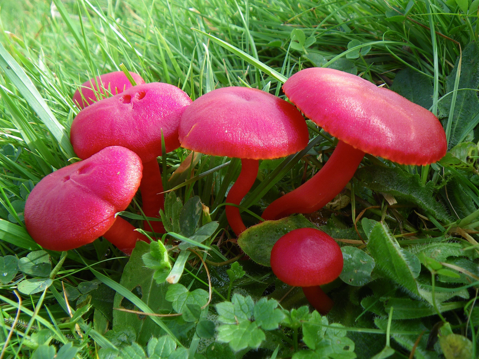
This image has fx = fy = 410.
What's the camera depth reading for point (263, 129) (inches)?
About 3.9 inches.

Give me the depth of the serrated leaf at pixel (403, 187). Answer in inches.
About 4.7 inches.

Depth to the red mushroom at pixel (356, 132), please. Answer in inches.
About 3.7 inches.

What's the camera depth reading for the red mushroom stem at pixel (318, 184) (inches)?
About 4.6 inches.

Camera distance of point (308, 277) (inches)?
About 3.7 inches.

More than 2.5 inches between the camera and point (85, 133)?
Yes.

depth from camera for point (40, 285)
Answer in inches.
About 4.1 inches.

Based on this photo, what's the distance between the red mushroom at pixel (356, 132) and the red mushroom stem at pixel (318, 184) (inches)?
About 1.0 inches.

